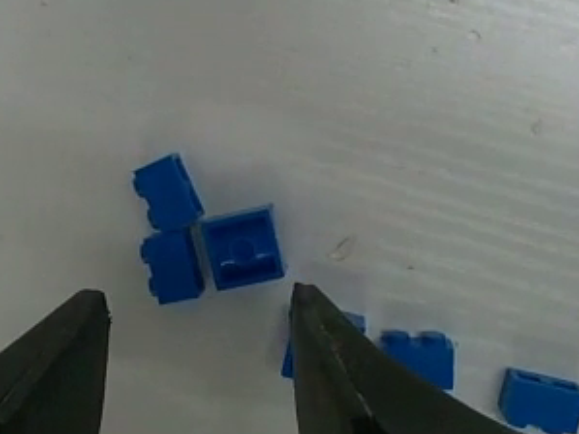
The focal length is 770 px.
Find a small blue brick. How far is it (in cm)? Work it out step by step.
Location: (541, 402)
Endpoints: (536, 427), (548, 376)
Span in the image = √((548 - 536)² + (427 - 376)²) = 52 px
True span ≈ 1.2 cm
Distance from the camera = focal length · true span / span in the image = 770 · 1.2 / 52 = 17.8 cm
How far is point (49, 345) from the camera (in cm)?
11.1
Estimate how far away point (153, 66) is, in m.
0.175
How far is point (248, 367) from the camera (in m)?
0.183
